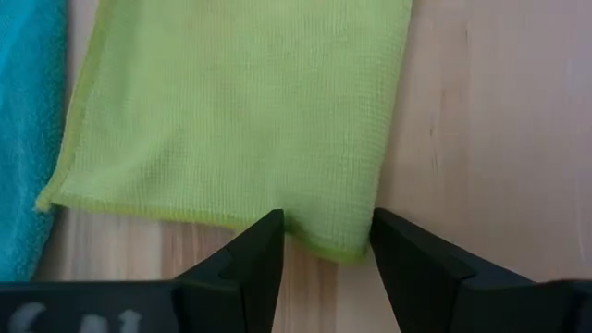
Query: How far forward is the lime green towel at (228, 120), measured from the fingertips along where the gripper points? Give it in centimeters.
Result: 2.5 centimeters
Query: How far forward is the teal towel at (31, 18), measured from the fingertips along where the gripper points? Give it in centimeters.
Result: 7.4 centimeters
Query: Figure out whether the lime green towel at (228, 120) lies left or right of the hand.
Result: left
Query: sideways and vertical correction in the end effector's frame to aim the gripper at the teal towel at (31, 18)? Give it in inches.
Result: left: 5.8 inches / up: 3.0 inches
